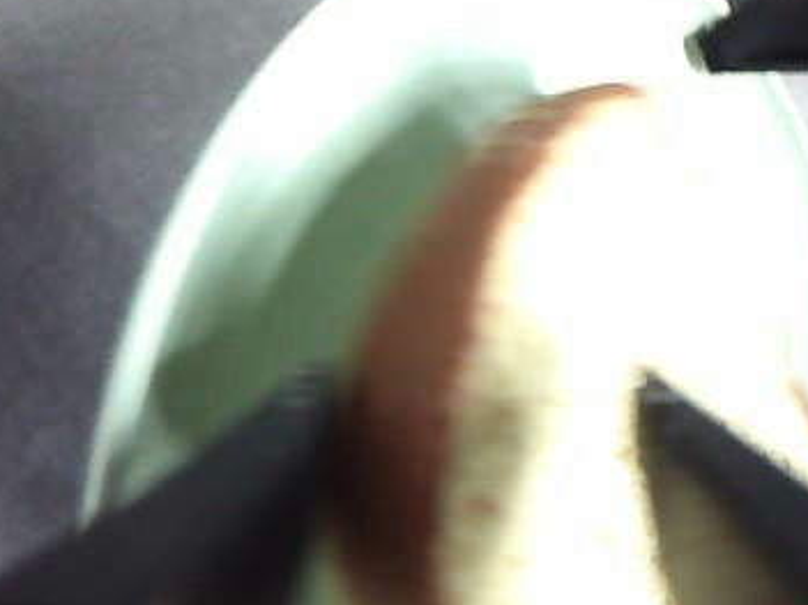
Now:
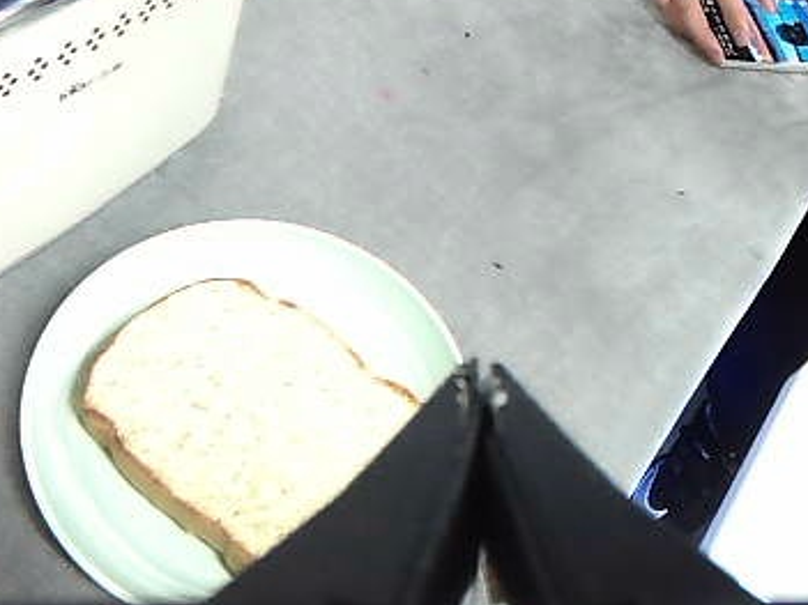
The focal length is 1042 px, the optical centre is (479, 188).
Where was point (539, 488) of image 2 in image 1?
on the gripper
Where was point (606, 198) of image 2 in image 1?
out of view
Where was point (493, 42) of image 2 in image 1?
out of view
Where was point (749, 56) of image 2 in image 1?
out of view
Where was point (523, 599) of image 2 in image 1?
on the gripper
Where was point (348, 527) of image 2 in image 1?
on the gripper
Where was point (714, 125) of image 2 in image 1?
out of view
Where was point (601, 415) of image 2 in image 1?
hidden
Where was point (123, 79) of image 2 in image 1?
out of view
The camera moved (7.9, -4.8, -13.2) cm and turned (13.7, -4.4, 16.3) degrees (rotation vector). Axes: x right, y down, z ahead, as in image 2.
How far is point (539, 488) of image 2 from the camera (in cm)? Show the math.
Match in image 1: it moves with the camera, so can't triangulate
Depth by eye ≈ 9.6 cm
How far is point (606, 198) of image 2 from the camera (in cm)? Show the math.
Match in image 1: out of view, so can't triangulate
Depth by eye ≈ 65.2 cm
